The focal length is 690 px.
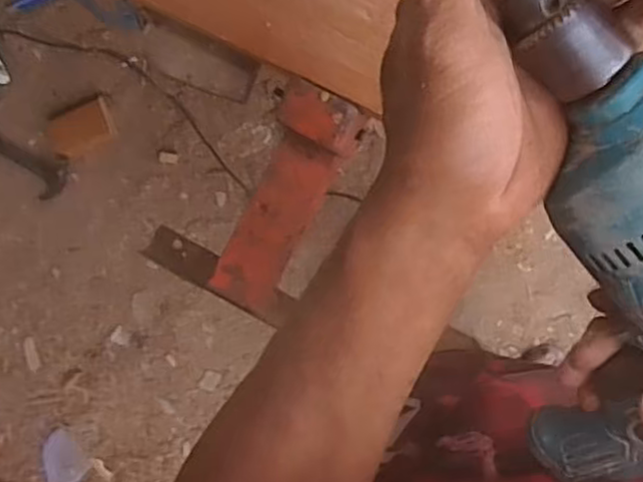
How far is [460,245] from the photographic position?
26.8 centimetres

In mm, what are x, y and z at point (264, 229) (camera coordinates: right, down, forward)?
(-49, -12, 598)

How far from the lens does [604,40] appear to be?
235mm

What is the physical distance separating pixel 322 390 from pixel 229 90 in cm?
38.0

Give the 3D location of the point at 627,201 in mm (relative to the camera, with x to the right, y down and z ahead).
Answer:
(109, -15, 239)

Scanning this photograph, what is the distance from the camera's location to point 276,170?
23.18 inches

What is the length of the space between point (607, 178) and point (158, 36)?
18.55 inches

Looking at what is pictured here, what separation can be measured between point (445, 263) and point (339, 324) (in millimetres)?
51

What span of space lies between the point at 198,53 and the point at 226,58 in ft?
0.081

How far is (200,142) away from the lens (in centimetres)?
136.4

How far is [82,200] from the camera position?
1.431m

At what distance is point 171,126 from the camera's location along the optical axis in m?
1.372

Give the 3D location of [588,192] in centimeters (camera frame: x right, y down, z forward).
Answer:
(9.7, -1.8, 24.6)

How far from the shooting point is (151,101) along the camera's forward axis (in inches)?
53.98

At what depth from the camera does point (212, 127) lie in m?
1.367

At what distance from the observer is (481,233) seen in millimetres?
266
